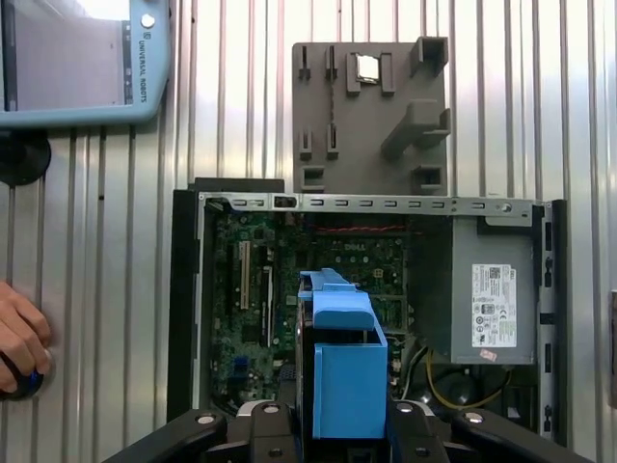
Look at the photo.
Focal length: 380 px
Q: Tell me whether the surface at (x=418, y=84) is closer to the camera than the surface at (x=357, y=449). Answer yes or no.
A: No.
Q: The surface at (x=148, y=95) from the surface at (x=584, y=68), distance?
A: 60 cm.
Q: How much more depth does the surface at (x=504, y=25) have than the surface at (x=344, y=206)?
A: 19 cm.
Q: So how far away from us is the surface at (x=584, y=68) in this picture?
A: 53 cm.
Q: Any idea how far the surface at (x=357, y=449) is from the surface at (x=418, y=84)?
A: 51 cm.
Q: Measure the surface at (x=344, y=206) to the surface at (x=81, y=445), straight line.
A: 48 cm.
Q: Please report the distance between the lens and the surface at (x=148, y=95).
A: 48 cm.
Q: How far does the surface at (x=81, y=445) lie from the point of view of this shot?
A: 50 cm.
